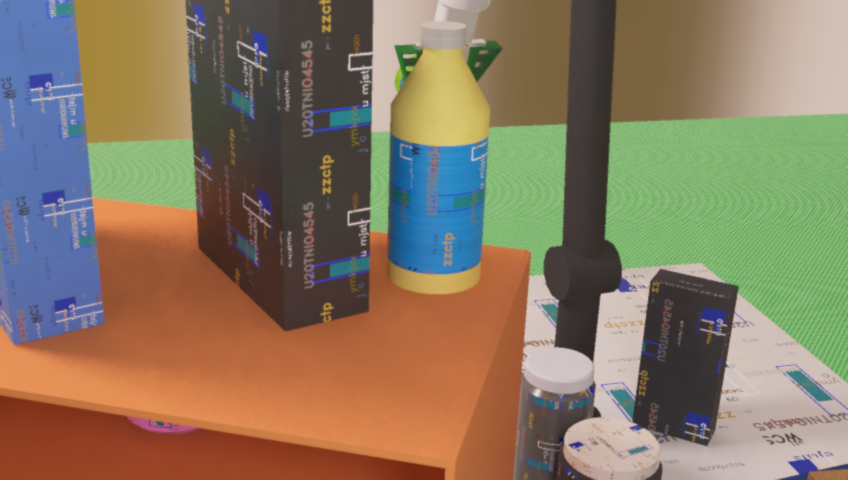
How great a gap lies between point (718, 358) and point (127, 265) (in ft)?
1.92

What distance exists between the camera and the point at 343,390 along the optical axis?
1.985ft

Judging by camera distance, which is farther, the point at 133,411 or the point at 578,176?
the point at 578,176

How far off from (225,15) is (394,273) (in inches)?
8.35

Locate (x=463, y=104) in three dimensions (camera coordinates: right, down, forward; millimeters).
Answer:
(26, -89, 687)

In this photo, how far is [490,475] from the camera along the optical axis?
71.1 centimetres

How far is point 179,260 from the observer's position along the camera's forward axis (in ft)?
2.52

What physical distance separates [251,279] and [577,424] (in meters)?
0.35

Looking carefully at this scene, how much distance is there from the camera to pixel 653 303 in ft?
3.43

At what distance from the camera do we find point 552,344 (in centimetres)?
126.6

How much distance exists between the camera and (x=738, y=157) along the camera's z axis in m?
5.10

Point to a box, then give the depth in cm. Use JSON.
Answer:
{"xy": [684, 355], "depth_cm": 104.9}

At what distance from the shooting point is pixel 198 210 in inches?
30.45

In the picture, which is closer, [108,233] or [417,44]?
[108,233]

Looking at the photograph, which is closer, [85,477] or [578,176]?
[85,477]

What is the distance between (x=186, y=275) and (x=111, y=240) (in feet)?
0.30

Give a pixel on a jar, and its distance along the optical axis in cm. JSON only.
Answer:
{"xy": [550, 408], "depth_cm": 92.7}

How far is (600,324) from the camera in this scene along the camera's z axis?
132.1 centimetres

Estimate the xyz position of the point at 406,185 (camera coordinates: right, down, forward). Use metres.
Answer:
(-0.012, -0.037, 0.707)
